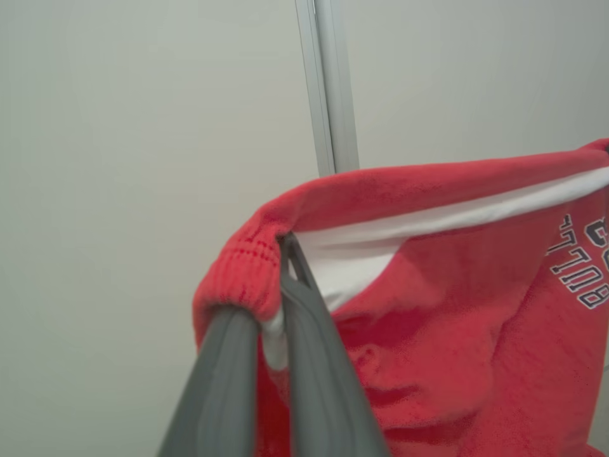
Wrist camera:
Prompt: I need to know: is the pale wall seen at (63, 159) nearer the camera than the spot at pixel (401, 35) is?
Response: yes

